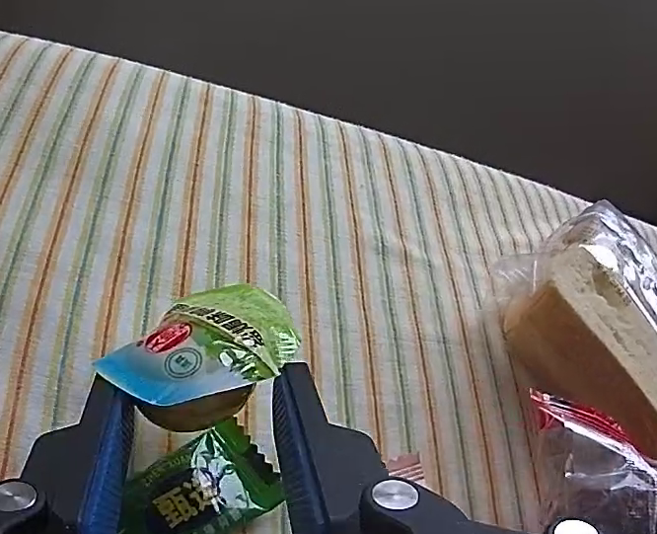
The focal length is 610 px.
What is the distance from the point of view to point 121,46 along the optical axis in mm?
585

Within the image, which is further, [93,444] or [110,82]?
[110,82]

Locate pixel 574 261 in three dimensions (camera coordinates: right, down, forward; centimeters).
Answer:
(8.1, -0.1, 18.7)

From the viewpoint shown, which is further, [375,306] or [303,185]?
[303,185]

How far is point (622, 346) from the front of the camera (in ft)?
0.587

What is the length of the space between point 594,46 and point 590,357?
0.594 metres

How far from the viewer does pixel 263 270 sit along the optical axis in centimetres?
18.1

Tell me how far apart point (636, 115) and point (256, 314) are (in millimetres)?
778

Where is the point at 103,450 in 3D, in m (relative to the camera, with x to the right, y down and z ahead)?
(-0.033, 0.029, 0.085)

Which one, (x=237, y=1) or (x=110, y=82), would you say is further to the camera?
(x=237, y=1)

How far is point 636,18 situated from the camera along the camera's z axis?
62.5 centimetres

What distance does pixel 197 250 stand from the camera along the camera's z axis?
0.574ft

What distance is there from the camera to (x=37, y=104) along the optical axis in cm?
18.2

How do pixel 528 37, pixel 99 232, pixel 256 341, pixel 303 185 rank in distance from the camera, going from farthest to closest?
pixel 528 37, pixel 303 185, pixel 99 232, pixel 256 341

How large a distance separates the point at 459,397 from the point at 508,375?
2.5cm

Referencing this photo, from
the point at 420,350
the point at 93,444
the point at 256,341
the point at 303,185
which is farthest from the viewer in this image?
the point at 303,185

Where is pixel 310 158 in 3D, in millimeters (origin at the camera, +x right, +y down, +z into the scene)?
(-6, -40, 224)

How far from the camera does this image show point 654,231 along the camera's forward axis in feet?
1.050

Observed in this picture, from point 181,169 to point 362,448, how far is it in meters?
0.127

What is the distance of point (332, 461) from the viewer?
0.291 feet

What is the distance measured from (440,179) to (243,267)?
0.357ft

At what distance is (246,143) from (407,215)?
0.066 meters

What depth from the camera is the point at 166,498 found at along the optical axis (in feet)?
0.403
